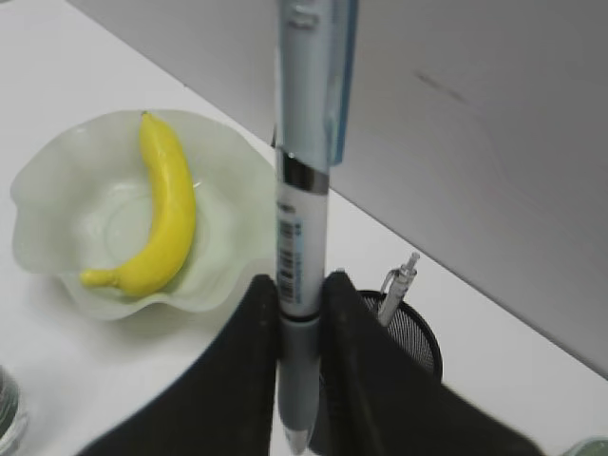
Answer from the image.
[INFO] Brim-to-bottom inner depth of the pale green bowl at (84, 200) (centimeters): 4.7 centimeters
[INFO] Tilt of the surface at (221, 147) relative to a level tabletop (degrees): 50 deg
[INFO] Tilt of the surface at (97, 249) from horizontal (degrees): 4 deg
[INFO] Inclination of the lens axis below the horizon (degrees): 51 deg
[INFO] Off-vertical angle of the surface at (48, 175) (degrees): 55 deg
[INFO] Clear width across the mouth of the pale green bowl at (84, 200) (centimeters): 19.6 centimeters
